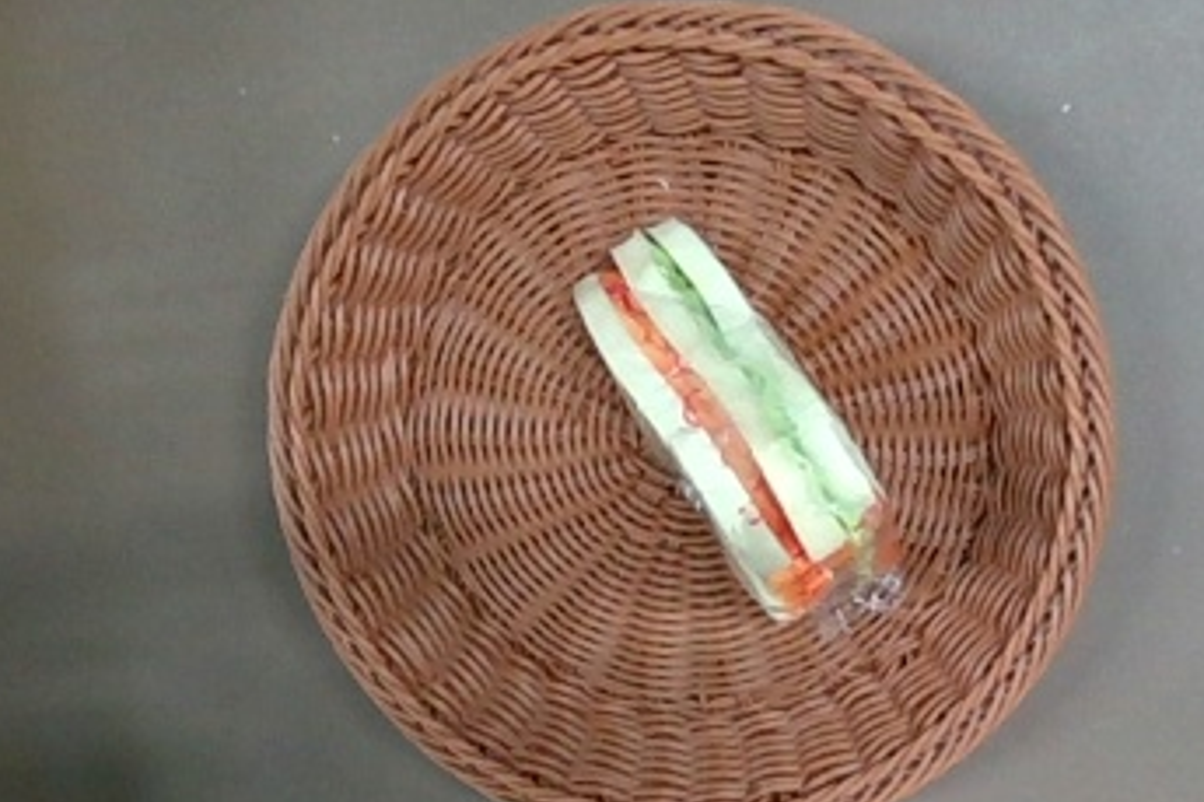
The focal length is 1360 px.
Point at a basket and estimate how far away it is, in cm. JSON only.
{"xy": [533, 600], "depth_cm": 53.1}
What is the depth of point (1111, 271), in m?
0.49
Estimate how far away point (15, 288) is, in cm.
52.6
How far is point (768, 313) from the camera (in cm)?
48.9
